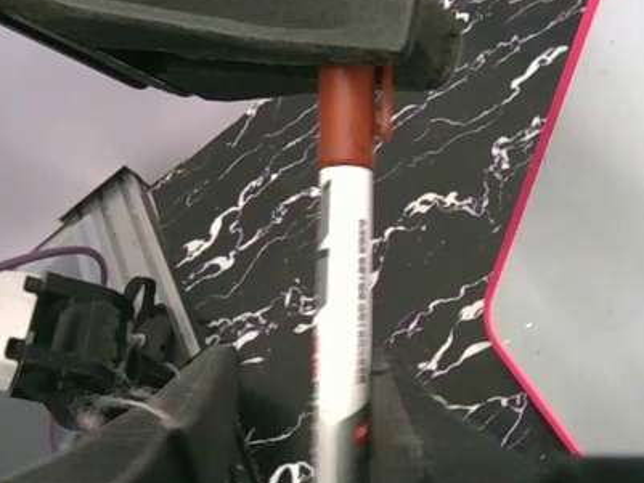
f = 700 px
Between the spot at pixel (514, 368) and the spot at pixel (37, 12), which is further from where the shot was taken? spot at pixel (514, 368)
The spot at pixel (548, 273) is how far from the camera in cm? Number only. 36.5
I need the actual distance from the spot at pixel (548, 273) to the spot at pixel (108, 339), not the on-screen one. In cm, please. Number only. 27.9
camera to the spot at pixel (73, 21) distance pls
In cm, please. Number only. 14.8
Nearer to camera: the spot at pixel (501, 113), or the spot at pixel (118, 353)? spot at pixel (118, 353)
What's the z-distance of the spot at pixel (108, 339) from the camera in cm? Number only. 45.5
